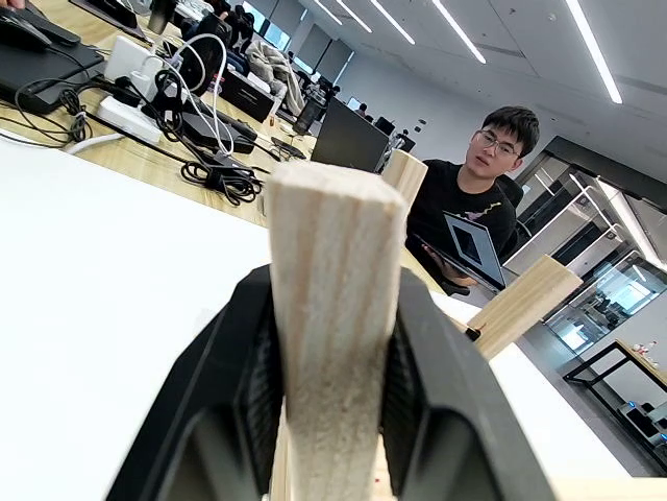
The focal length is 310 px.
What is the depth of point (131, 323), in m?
0.262
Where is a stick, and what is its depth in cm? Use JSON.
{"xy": [337, 218], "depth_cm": 5.7}
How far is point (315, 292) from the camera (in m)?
0.061
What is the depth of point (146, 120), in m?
0.543
